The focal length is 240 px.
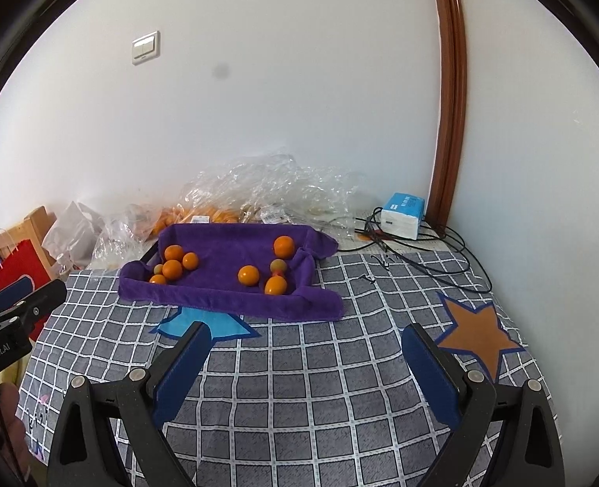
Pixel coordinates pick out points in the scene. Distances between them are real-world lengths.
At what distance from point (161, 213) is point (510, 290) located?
2.690 ft

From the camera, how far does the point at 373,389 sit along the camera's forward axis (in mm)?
227

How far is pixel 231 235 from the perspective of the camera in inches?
19.64

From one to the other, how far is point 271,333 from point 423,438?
9.34 inches

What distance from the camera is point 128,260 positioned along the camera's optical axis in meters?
0.431

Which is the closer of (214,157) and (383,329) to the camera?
(383,329)

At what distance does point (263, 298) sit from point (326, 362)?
12.0 cm

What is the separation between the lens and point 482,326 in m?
0.280

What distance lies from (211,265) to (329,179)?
30.1 centimetres

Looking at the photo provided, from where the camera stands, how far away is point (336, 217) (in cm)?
55.5

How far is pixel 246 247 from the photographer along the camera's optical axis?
0.477 metres

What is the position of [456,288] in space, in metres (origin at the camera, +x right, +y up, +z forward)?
(0.283, -0.077, 0.362)

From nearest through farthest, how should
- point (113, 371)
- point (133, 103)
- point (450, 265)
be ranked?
1. point (113, 371)
2. point (450, 265)
3. point (133, 103)

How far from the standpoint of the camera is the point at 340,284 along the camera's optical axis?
0.385 metres

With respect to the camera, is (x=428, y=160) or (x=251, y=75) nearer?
(x=251, y=75)

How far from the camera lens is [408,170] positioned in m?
0.595

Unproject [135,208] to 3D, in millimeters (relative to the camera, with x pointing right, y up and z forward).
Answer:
(-419, 95, 509)

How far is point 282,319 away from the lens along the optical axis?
0.326 metres

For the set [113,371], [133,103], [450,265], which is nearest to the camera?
[113,371]

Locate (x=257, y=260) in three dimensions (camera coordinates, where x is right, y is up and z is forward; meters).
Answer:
(-0.077, -0.030, 0.442)

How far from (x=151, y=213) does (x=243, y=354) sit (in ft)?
1.473

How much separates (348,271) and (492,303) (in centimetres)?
28.7

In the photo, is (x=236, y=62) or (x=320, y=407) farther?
(x=236, y=62)
